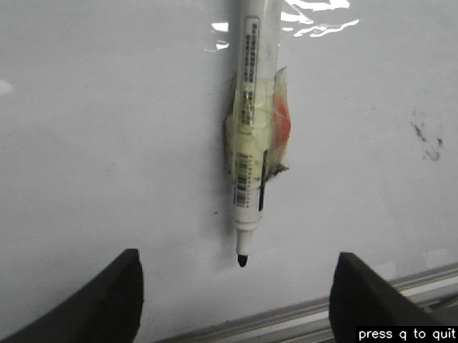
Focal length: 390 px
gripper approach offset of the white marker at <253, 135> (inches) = 2
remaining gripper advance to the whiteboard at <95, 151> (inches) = 3
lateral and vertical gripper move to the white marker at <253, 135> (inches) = 0 to the right, then 1 up
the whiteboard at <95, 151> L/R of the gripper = left
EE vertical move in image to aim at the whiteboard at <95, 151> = up
